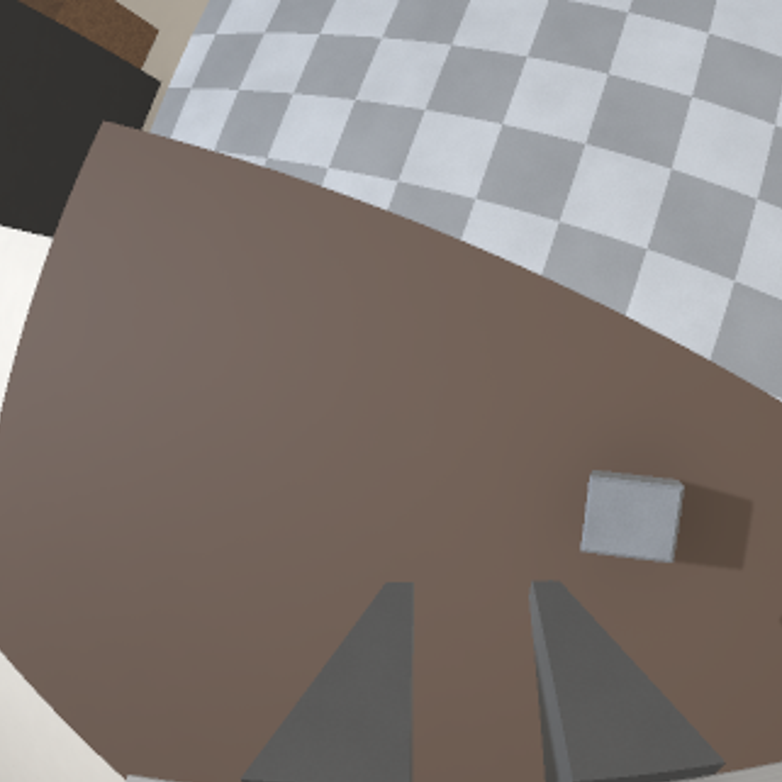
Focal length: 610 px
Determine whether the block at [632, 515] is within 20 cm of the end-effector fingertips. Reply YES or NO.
YES

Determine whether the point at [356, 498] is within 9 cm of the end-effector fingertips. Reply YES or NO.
NO

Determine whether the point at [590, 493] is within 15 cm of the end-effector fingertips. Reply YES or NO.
YES

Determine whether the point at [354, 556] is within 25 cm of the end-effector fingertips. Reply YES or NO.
YES

